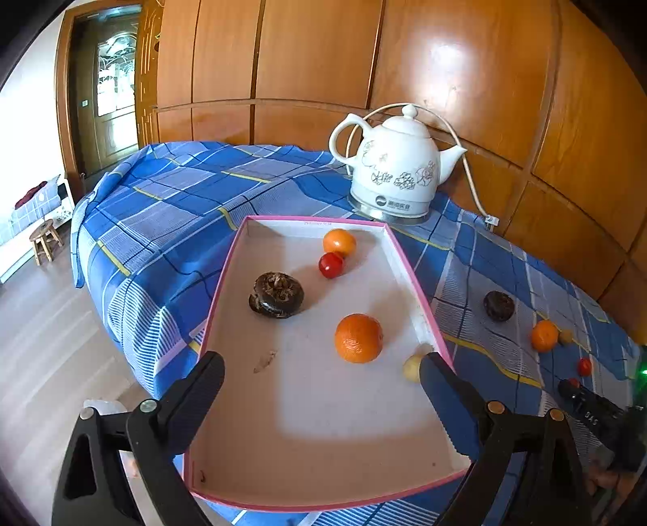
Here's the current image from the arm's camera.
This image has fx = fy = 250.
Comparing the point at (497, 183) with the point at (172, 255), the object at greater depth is the point at (497, 183).
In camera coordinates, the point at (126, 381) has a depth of 59.6 cm.
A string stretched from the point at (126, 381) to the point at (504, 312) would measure 99.1 cm.
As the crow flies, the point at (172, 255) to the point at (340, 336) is 21.9 cm.
